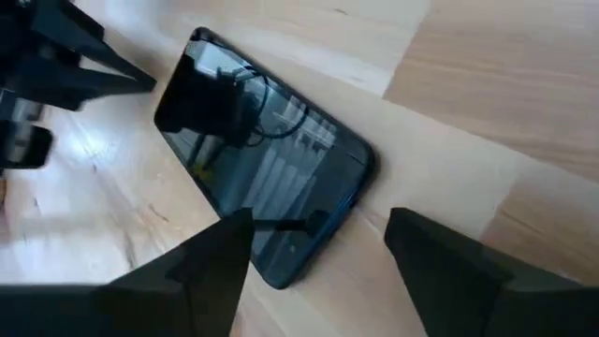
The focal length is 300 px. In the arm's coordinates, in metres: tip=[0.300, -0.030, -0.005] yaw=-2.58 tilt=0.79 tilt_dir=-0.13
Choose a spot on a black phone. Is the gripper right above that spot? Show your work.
Black phone: at (275, 160)
Spot straight below the gripper: (338, 219)
Error right in the image ≈ -0.032 m
Error up in the image ≈ 0.025 m
Image right, in the arm's axes = (cos(yaw), sin(yaw)) = (cos(-2.58), sin(-2.58)) = (-0.846, -0.533)
Image up, in the arm's axes = (-sin(yaw), cos(yaw)) = (0.533, -0.846)
Move = error right × image right + error up × image up = -0.032 × (-0.846, -0.533) + 0.025 × (0.533, -0.846) = (0.040, -0.004) m
Goal = tip + move = (0.300, -0.030) + (0.040, -0.004) = (0.340, -0.034) m
Length of the move = √(0.040² + (-0.004)²) = 0.040 m
Lined up (within 0.02 m)? 0.040 ≥ 0.02, so no
